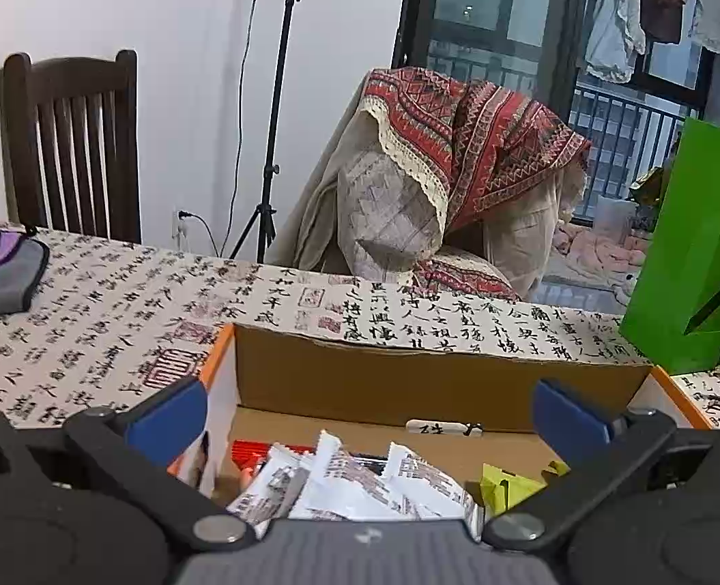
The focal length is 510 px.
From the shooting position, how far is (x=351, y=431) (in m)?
0.36

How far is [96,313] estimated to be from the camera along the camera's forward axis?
439 mm

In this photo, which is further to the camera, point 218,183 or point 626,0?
point 626,0

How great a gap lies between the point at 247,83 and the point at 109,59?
68.1 centimetres

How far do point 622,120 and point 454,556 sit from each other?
12.966ft

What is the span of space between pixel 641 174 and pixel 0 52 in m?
3.96

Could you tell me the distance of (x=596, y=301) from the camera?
261.5 cm

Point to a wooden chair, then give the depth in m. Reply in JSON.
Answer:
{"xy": [72, 142], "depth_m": 0.798}

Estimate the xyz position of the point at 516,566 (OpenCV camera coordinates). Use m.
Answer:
(0.019, 0.034, 0.055)

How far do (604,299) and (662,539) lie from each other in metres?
2.92

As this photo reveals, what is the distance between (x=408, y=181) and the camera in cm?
101.3

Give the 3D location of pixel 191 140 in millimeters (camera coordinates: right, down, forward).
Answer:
(-529, -469, 1484)

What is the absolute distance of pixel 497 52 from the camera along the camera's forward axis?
5.936 feet

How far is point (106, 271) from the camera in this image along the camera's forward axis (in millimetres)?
516

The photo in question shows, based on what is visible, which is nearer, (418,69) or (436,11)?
(418,69)

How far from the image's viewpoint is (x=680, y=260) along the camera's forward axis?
0.47 metres

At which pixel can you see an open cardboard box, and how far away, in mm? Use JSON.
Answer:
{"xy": [430, 374], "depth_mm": 353}

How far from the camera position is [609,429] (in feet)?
0.33
